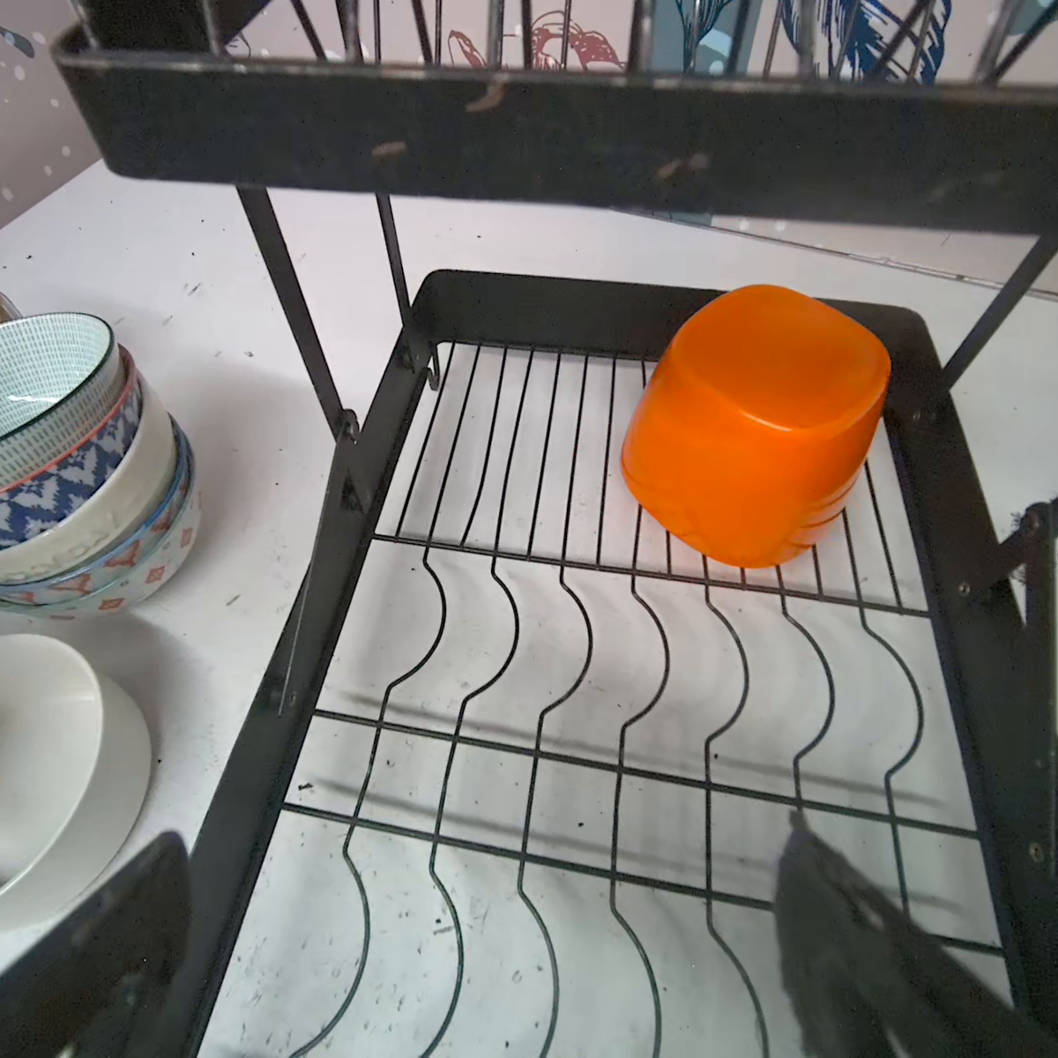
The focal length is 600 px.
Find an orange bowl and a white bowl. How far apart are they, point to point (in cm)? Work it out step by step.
Orange bowl: pixel (763, 402), depth ~ 25.0 cm
White bowl: pixel (22, 733), depth ~ 29.6 cm
Offset in the image plane ~ 37.6 cm
Depth offset = 29.6 - 25.0 = 4.6 cm
Straight-line distance = sqrt(offset in the image plane**2 + depth offset**2) = sqrt(37.6**2 + 4.6**2) = 37.9 cm
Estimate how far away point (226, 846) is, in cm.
21.0
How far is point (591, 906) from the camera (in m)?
0.234
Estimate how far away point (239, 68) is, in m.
0.094
